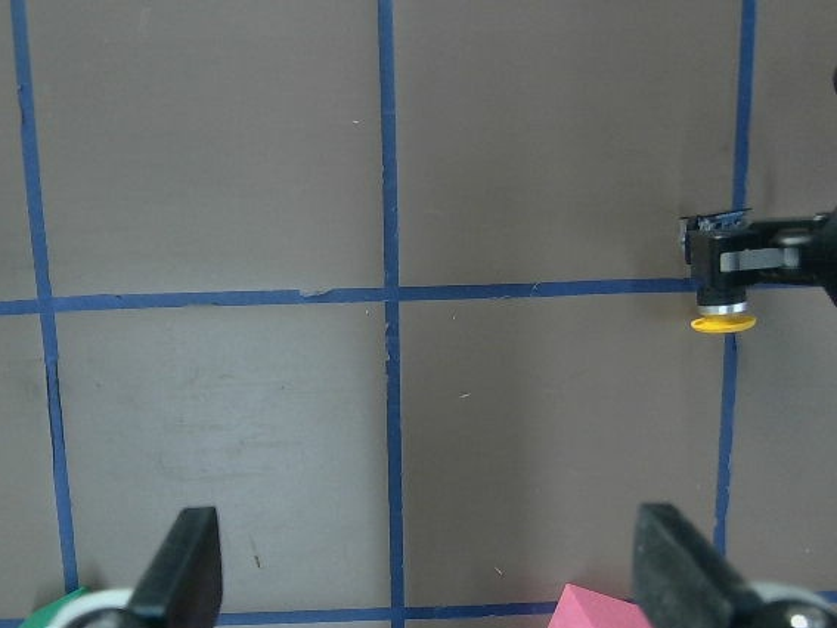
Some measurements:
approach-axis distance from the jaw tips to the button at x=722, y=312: 30 cm.
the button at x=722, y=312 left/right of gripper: Right.
